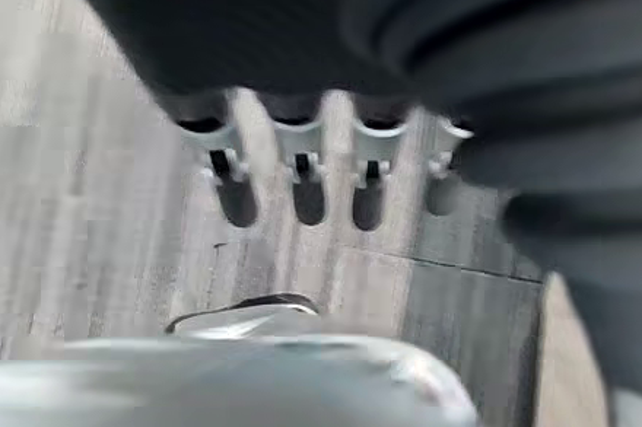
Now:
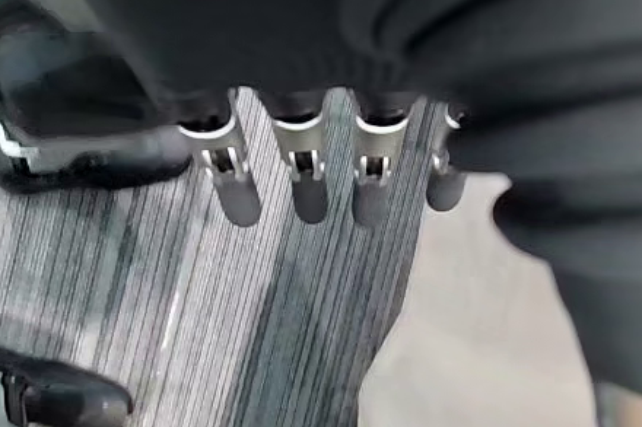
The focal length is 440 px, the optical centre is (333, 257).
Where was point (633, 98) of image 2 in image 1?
on the gripper
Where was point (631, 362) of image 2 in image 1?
on the gripper
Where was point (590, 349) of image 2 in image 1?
on the gripper
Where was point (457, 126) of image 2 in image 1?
on the gripper
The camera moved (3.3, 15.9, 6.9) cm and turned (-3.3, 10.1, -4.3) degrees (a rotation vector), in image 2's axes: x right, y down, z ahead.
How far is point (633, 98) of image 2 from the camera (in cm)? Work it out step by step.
Match in image 1: it moves with the camera, so can't triangulate
Depth by eye: about 5.0 cm
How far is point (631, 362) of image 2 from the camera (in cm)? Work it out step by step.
Match in image 1: it moves with the camera, so can't triangulate
Depth by eye: about 6.5 cm
